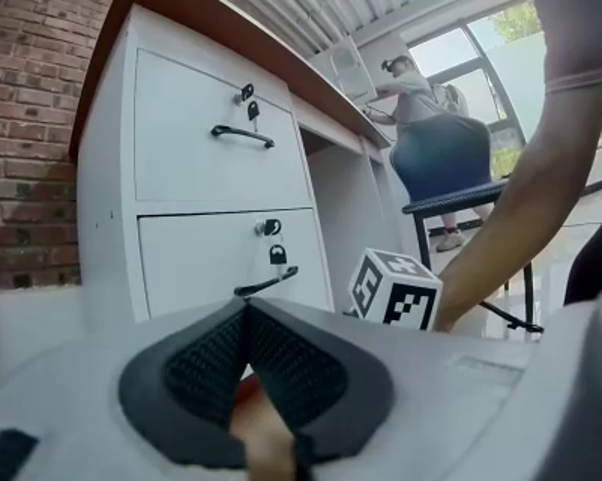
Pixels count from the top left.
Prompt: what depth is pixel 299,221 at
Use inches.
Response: 14.8 in

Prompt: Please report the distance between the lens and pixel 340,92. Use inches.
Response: 20.2 in

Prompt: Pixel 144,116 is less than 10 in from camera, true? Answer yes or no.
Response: Yes

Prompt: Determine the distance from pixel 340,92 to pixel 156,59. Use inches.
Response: 18.4 in

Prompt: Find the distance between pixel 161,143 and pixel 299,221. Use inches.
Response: 9.7 in

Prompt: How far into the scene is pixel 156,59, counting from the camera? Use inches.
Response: 6.6 in

